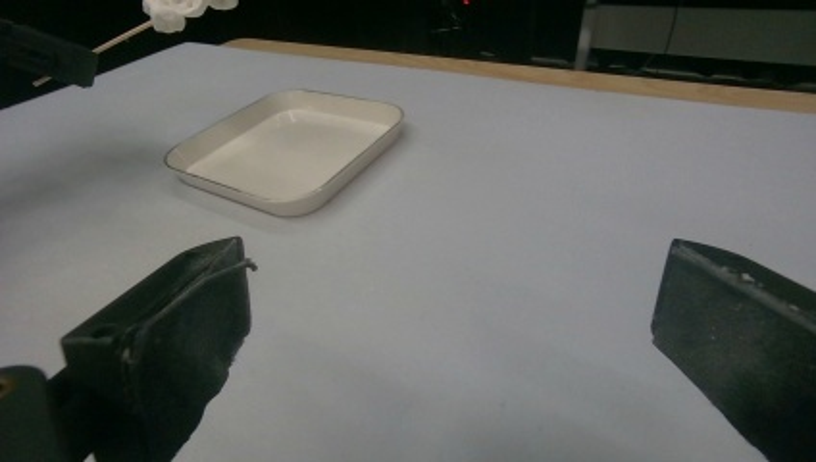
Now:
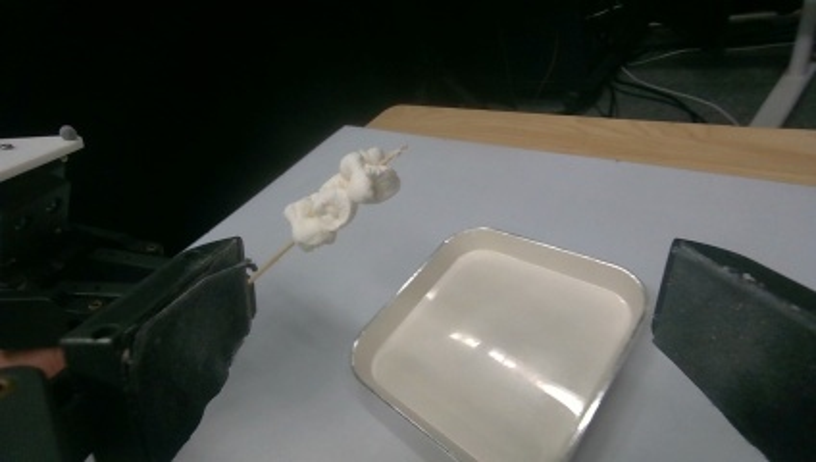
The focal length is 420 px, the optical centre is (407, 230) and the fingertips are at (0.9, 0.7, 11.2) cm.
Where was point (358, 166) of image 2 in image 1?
out of view
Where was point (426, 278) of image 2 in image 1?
[246, 118]
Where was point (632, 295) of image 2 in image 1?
[392, 120]
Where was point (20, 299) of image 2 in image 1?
out of view
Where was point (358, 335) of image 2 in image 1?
[174, 147]
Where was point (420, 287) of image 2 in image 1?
[240, 124]
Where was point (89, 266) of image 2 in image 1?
out of view
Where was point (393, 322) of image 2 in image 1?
[213, 143]
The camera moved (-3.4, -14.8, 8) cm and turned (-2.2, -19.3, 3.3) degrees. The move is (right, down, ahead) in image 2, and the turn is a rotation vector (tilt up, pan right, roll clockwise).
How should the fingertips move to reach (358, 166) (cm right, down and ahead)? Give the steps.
Same point in image 1: out of view, so can't triangulate
Depth ~ 18.0 cm
Right of the camera = (x - centre x) * depth / focal length = (358 - 407) * 18.0 / 420 = -2.1 cm
Down from the camera = (y - centre y) * depth / focal length = (166 - 230) * 18.0 / 420 = -2.7 cm
From the fingertips = (right, down, depth) - fingertips = (-2.1, -2.7, 18.0) - (0.9, 0.7, 11.2) = (-3.0, -3.4, 6.8) cm
Would the fingertips close on that exact spot? no
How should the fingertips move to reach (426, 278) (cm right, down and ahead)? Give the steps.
Same point in image 1: (246, 118)
Lens distortion: small
Without the rotation = (246, 118) rotated by (2.2, 19.3, -3.3) degrees = (388, 114)
Disparity in y = 114 - 278 = -164 px
Pixels from centre = 114 - 230 = -116 px
Depth = (focal length * move down - pixels from centre * move ahead) / disparity = (420 * (-14.8) - (-116) * 8) / (-164) = (-6216 - (-928)) / (-164) = -5288 / (-164) = 32.2 cm
Right of the camera = (x - centre x) * depth / focal length = (426 - 407) * 32.2 / 420 = 1.5 cm
Down from the camera = (y - centre y) * depth / focal length = (278 - 230) * 32.2 / 420 = 3.7 cm
From the fingertips = (right, down, depth) - fingertips = (1.5, 3.7, 32.2) - (0.9, 0.7, 11.2) = (0.6, 3.0, 21.0) cm
Would the fingertips close on that exact spot? no
